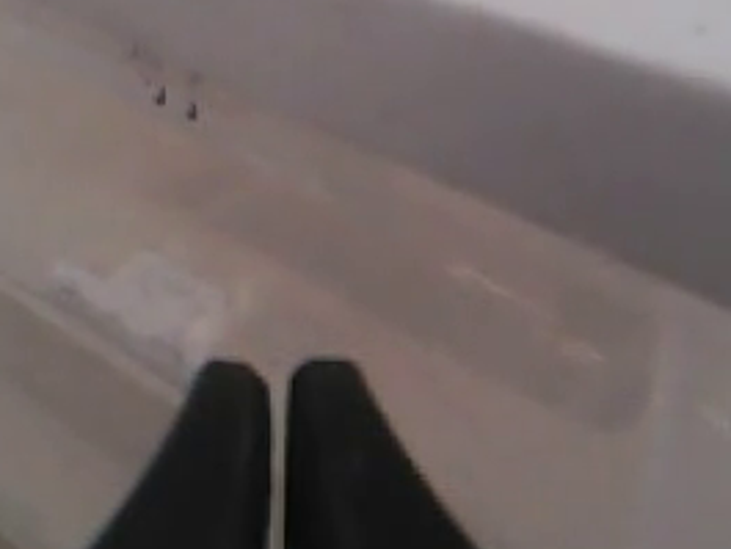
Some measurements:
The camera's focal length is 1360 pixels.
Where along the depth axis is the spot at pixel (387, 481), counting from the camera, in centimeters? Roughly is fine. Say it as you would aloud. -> ten centimetres
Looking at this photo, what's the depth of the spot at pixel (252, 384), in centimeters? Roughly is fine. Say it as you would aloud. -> eleven centimetres
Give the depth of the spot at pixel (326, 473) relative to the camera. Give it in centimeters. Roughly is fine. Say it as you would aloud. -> ten centimetres
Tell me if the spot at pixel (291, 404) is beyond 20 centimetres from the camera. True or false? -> false
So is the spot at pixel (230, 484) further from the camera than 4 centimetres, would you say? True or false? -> true
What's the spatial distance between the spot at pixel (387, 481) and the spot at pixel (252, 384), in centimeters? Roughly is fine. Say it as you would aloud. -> two centimetres
